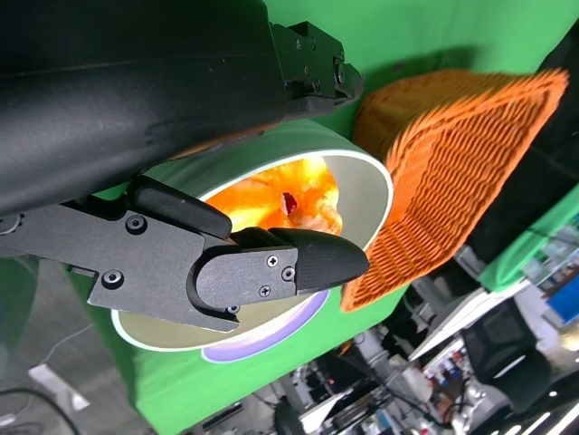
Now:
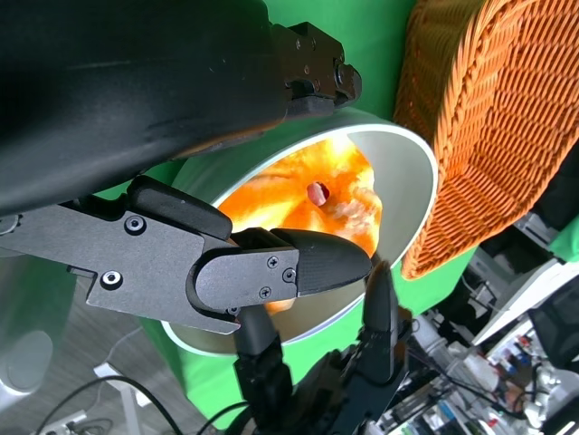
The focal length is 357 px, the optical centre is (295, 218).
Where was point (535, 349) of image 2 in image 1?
[466, 364]
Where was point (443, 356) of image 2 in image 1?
[384, 368]
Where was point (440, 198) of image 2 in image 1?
[379, 240]
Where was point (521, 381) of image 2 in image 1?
[452, 393]
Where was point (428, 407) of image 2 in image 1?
[367, 416]
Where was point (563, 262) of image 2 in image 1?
[488, 291]
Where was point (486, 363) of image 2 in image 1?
[422, 376]
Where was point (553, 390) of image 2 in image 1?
[478, 402]
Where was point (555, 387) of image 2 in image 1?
[480, 400]
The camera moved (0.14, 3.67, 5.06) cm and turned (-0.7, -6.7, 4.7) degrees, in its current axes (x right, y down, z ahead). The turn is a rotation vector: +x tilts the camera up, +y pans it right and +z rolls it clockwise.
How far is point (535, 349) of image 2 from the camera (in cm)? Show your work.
Match in image 1: (466, 364)
Lens distortion: small
Corrected for the turn = (466, 364) rotated by (0.7, 6.7, -4.7) degrees = (532, 352)
Shift in x = 532 - 535 = -3 px, too small to triangulate
Depth ≈ 246.4 cm
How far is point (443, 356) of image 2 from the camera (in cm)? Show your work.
Match in image 1: (384, 368)
Lens distortion: small
Corrected for the turn = (384, 368) rotated by (0.7, 6.7, -4.7) degrees = (442, 359)
Shift in y = 359 - 356 = 3 px, too small to triangulate
Depth ≈ 248.6 cm
